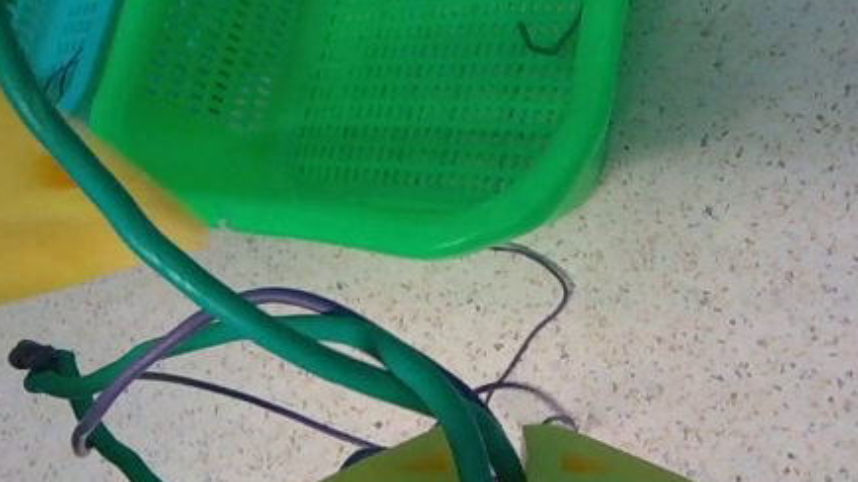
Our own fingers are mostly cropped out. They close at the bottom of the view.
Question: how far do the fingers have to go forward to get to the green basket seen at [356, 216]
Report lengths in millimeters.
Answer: Still 180mm.

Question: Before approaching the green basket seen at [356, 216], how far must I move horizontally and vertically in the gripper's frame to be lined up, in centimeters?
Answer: Aligning the claw with the green basket seen at [356, 216] in gripper coordinates takes 5.4cm to the left and 6.5cm down.

